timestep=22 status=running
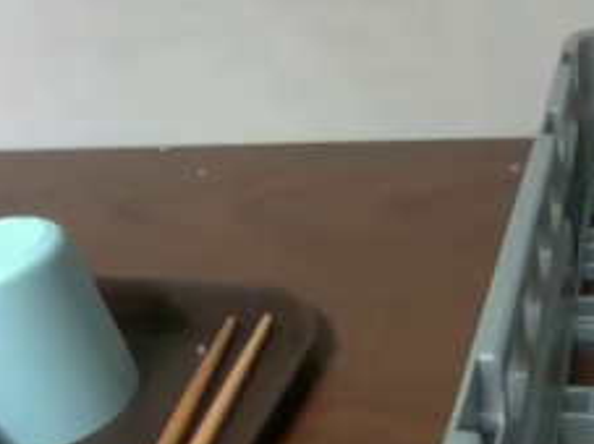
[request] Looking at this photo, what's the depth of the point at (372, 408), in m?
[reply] 0.373
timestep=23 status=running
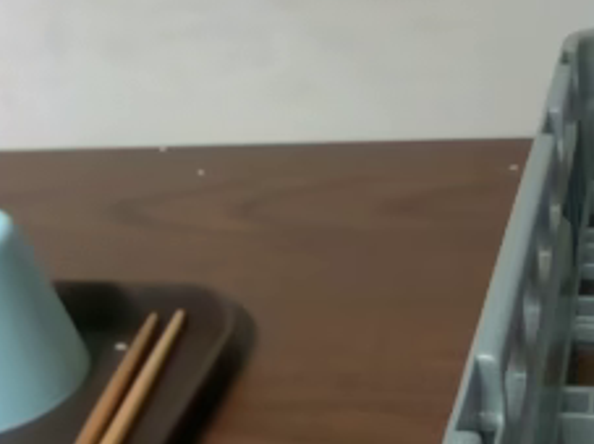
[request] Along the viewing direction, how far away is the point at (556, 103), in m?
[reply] 0.379
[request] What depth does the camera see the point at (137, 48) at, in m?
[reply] 0.668
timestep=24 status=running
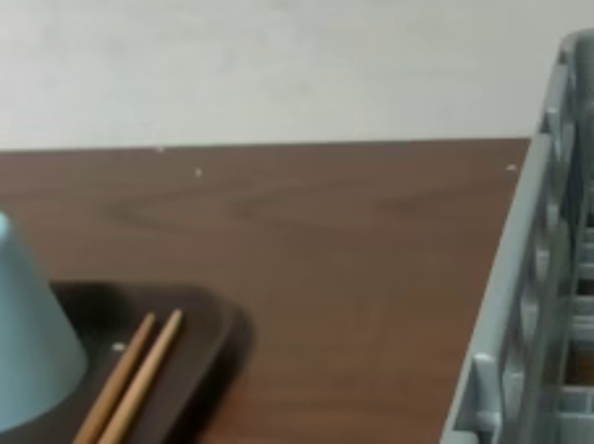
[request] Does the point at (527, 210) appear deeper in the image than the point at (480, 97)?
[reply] No.
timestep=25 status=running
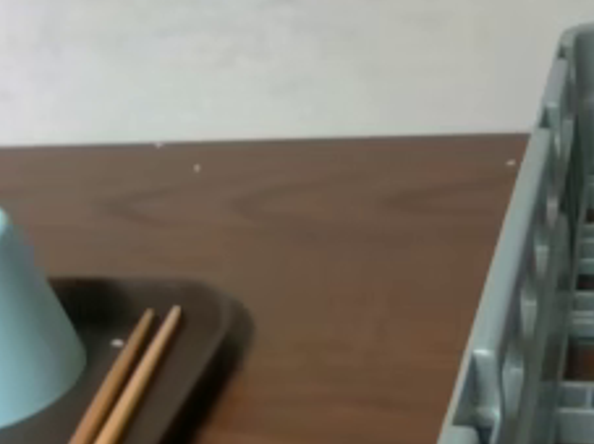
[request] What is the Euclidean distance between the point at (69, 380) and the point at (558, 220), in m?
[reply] 0.237
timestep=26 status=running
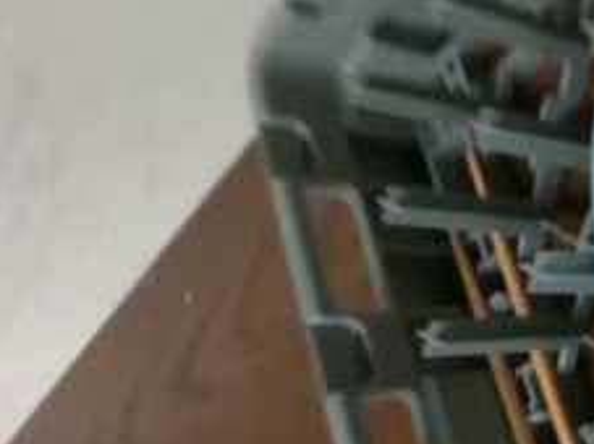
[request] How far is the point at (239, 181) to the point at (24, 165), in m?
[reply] 0.127
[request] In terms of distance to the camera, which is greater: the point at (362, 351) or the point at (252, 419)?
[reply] point at (252, 419)
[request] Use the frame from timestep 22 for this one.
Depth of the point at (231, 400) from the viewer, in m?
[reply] 0.380
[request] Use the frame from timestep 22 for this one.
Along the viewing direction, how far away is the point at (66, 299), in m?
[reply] 0.375
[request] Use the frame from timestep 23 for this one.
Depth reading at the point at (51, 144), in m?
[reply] 0.736
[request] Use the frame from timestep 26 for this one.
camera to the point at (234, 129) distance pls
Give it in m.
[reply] 0.568
